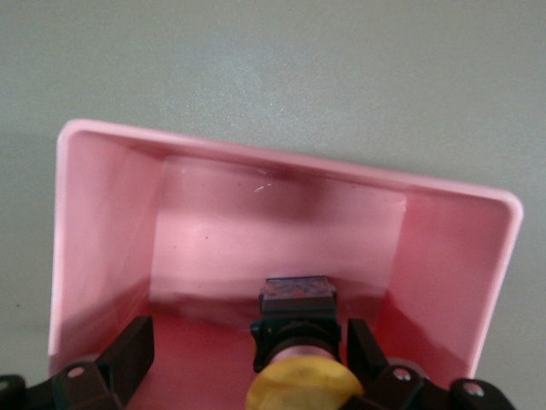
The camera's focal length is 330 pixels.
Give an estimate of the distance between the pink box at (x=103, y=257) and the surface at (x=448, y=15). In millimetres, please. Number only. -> 189
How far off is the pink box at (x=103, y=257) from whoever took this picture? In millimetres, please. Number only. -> 125
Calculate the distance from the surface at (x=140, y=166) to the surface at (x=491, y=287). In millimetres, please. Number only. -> 141
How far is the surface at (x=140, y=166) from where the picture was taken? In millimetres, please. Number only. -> 143
